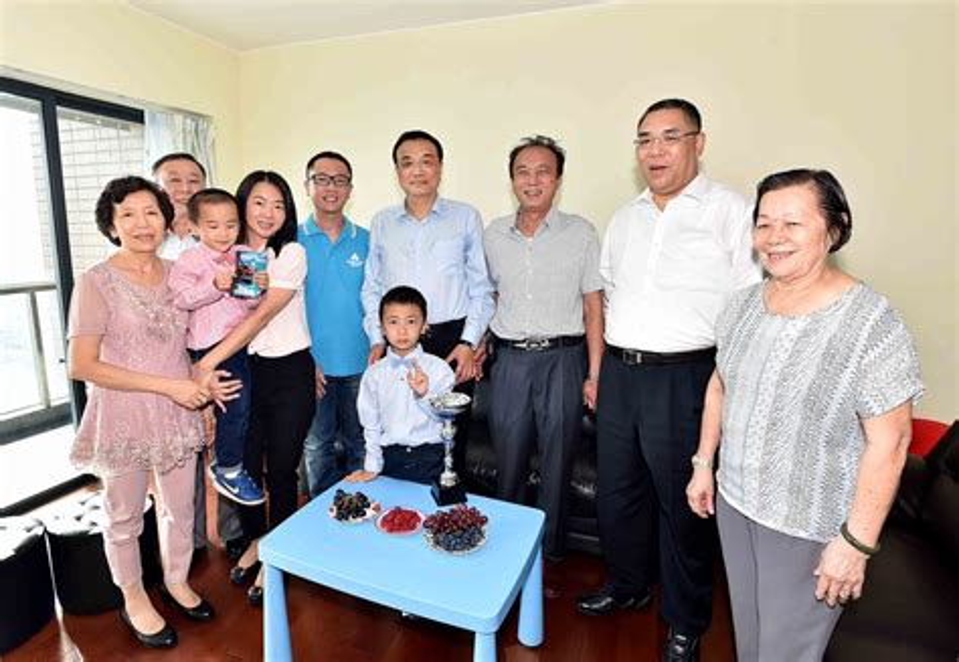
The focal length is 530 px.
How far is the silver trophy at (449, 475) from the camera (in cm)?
179.7
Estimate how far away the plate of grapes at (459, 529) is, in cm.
157.2
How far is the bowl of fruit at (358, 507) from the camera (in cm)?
171.7
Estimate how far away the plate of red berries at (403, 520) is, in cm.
165.7
